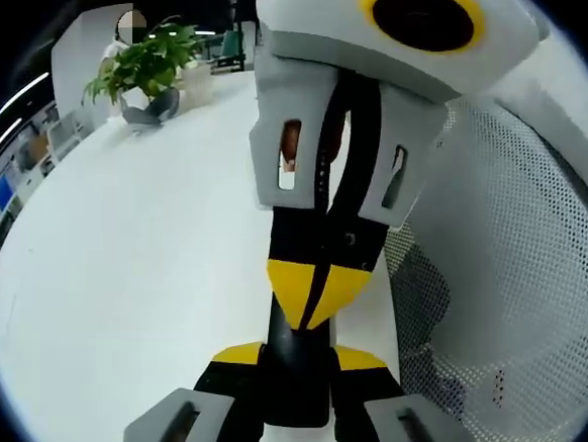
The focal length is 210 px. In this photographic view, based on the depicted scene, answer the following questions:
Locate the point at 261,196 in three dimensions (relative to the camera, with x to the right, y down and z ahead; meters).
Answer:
(-0.014, -0.011, 0.092)

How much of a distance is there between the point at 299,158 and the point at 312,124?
0.015 meters

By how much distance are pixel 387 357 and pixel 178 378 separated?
0.147 metres

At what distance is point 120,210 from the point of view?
21.5 cm

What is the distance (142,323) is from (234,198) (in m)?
0.155

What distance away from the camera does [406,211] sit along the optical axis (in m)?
0.095

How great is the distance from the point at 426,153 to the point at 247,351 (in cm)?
13.0

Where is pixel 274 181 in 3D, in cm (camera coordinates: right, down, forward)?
(-0.8, -1.7, 9.0)

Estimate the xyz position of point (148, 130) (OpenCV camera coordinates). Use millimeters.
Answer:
(-377, -242, 424)

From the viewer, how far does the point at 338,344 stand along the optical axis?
12.5 cm

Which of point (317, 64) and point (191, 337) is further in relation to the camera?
point (191, 337)

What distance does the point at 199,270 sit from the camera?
163mm

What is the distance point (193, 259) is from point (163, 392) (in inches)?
4.54

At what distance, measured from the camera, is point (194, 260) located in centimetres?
17.0

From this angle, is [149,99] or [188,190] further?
[149,99]

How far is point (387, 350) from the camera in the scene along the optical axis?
0.119m

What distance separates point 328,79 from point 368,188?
5.1cm

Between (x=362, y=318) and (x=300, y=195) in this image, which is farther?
(x=362, y=318)

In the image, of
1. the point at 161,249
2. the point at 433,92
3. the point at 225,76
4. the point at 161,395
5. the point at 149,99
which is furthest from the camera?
the point at 225,76

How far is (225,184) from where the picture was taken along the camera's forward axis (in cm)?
24.2

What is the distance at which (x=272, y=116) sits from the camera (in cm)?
8.1

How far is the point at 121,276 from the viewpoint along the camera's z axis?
0.152 metres

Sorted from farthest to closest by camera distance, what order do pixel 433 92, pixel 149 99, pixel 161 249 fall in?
1. pixel 149 99
2. pixel 161 249
3. pixel 433 92
